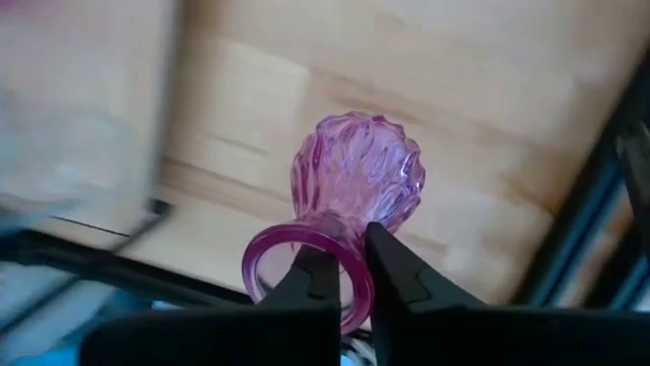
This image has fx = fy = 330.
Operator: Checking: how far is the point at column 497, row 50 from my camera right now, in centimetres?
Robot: 22.5cm.
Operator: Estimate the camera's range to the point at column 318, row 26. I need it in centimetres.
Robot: 22.5cm.
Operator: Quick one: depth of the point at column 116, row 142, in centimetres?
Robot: 20.2cm.
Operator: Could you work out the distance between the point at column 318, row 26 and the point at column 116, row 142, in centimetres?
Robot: 15.0cm.
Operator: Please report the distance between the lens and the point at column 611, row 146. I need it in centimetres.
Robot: 22.3cm.
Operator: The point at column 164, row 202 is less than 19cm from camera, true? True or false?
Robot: False.
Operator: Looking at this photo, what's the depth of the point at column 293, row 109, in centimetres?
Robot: 24.0cm.
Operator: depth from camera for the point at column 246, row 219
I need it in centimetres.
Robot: 26.4cm.
